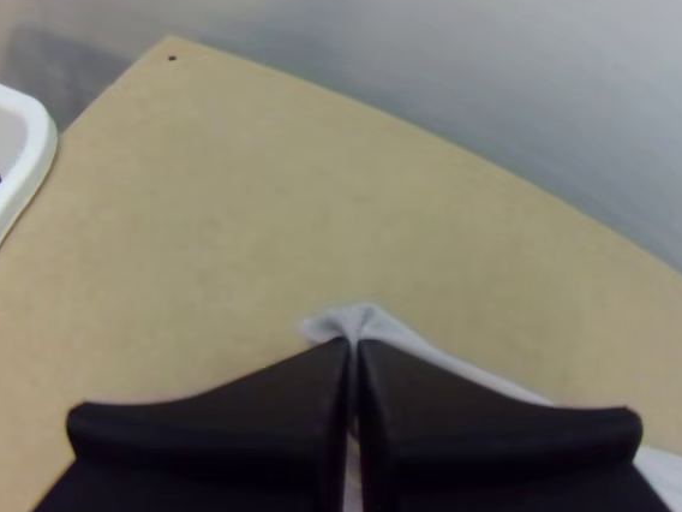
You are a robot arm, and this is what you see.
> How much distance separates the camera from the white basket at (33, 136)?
19.5 centimetres
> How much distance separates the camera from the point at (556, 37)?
30.3 centimetres
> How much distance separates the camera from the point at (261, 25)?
39.0 centimetres
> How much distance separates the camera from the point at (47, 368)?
15.6 centimetres
